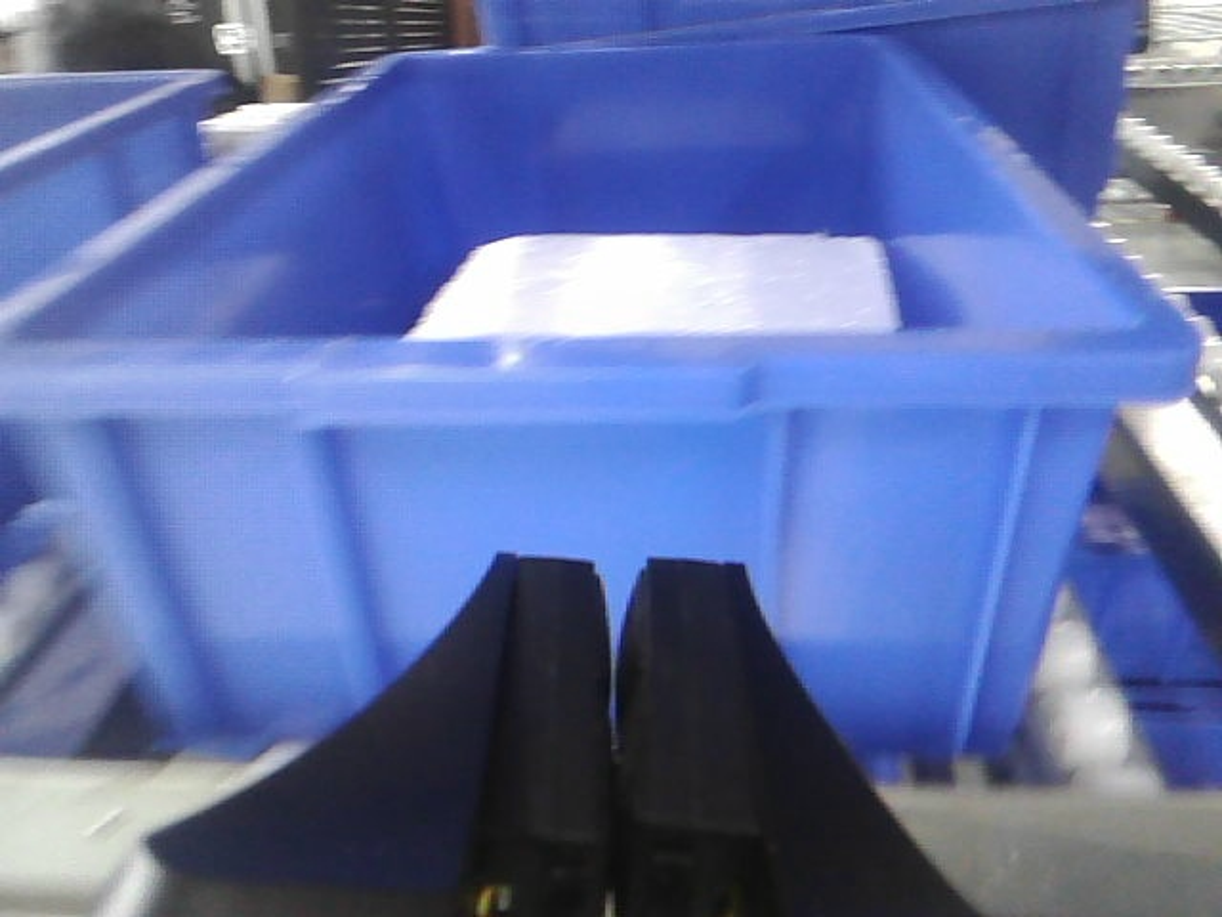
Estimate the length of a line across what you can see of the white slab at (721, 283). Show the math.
Actual size ≈ 25.2 cm
Endpoints: (441, 290), (893, 280)
Apparent size = √((893 - 441)² + (290 - 280)²) = 452 px
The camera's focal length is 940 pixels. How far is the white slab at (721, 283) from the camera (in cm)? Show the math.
Distance from the camera = focal length · actual size / apparent size = 940 · 25.2 / 452 = 52.4 cm
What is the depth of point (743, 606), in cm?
10.5
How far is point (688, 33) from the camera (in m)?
0.646
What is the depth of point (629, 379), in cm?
24.0
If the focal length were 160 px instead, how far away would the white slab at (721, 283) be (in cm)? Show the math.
Distance from the camera = focal length · actual size / apparent size = 160 · 25.2 / 452 = 8.9 cm
